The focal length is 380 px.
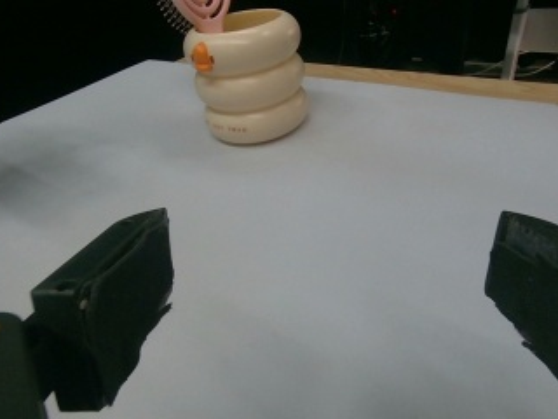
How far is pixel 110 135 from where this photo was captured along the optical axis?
16.70 inches

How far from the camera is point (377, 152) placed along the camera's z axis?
310mm

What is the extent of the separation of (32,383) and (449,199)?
249mm

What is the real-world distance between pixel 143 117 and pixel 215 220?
0.781 feet

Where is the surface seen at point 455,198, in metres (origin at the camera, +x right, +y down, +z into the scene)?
(0.119, -0.008, 0.250)

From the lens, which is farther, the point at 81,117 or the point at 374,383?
the point at 81,117

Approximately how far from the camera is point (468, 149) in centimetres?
29.3

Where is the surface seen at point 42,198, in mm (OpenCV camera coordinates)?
(-208, -10, 340)

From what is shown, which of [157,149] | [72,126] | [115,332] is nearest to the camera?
[115,332]

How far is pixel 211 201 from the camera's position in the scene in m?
0.29

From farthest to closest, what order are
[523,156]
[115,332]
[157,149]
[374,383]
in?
1. [157,149]
2. [523,156]
3. [374,383]
4. [115,332]

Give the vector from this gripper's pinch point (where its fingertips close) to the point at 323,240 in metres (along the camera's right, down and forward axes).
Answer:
(0.016, 0.013, 0.128)

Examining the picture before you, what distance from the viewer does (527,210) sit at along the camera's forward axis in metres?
0.23

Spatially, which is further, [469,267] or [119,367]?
[469,267]

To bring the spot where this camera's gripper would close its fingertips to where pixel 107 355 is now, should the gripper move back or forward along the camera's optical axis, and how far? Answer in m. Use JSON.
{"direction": "back", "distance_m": 0.048}

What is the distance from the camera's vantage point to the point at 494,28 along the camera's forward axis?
60.75 inches

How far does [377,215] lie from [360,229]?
0.02 m

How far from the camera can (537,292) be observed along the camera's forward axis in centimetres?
7.4

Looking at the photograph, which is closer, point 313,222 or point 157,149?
point 313,222

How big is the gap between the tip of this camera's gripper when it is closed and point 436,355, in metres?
0.10

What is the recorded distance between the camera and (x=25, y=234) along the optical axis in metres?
0.30

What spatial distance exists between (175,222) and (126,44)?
2.468 ft

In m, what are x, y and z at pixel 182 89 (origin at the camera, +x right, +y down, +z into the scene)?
(-0.128, -0.158, 0.506)

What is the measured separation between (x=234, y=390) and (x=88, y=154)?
1.036 feet

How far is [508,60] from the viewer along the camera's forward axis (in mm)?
1420

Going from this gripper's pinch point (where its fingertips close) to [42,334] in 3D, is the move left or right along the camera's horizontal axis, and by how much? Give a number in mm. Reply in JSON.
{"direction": "left", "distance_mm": 50}

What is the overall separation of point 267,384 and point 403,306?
0.08 metres
